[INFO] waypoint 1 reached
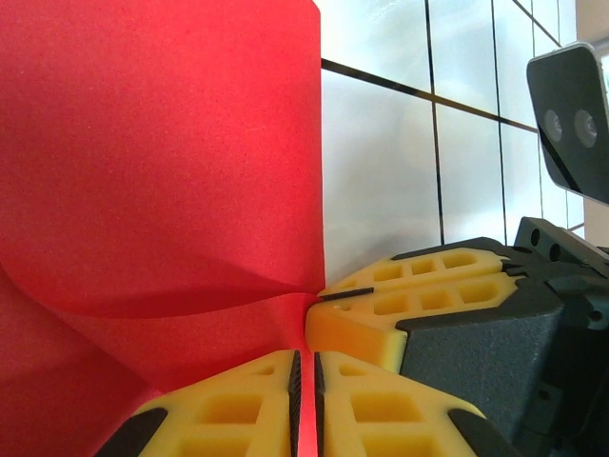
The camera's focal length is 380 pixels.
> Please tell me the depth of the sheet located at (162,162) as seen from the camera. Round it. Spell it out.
ten centimetres
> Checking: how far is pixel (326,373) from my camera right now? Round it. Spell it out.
eight centimetres
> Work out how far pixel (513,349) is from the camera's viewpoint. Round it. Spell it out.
nine centimetres
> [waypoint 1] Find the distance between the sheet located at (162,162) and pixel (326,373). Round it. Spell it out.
seven centimetres
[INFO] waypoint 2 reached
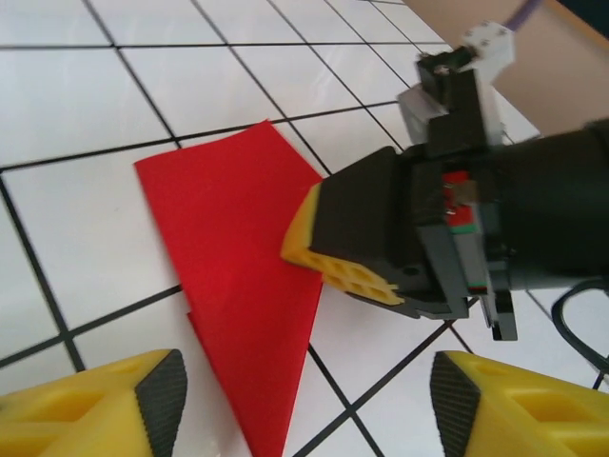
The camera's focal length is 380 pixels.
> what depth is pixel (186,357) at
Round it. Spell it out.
eighteen centimetres
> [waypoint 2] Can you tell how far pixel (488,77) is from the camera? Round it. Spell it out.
eighteen centimetres
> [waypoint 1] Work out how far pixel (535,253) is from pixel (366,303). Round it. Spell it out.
six centimetres
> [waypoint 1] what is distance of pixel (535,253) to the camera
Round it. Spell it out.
thirteen centimetres
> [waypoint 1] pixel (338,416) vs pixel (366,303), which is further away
pixel (366,303)
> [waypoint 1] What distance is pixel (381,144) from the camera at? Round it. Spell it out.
seventeen centimetres
